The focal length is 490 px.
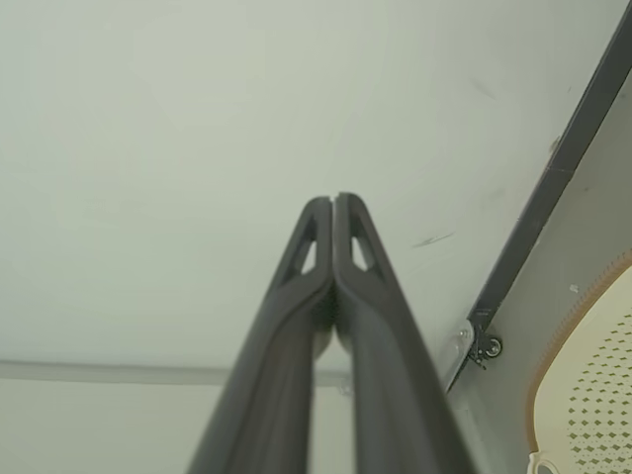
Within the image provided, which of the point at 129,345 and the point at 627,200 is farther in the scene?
the point at 129,345

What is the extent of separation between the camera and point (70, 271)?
724 millimetres

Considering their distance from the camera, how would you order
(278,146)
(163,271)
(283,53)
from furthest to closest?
1. (163,271)
2. (278,146)
3. (283,53)

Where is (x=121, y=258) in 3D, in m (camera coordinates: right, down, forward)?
(-0.288, 0.032, 0.720)

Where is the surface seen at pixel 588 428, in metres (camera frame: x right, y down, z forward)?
(0.293, 0.206, 0.543)

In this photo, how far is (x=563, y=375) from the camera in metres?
0.53

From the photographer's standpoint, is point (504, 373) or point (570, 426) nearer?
point (570, 426)

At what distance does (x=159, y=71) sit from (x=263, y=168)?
179mm

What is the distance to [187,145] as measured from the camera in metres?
0.61

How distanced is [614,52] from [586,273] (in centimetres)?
28.8

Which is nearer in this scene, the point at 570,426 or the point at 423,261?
the point at 570,426

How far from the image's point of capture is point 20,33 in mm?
487

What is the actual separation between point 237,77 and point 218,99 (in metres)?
0.04

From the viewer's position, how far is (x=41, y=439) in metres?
0.77

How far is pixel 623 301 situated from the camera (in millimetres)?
455

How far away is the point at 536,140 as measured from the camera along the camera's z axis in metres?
0.66

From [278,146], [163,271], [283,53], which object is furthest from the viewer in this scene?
[163,271]

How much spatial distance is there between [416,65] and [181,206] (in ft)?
1.18

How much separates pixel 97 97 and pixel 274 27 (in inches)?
8.68

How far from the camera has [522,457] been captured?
0.79 metres

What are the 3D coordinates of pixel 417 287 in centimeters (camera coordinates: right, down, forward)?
(16.8, 8.3, 82.9)

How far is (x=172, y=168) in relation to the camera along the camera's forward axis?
62.6 cm

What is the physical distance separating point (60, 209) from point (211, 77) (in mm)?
284
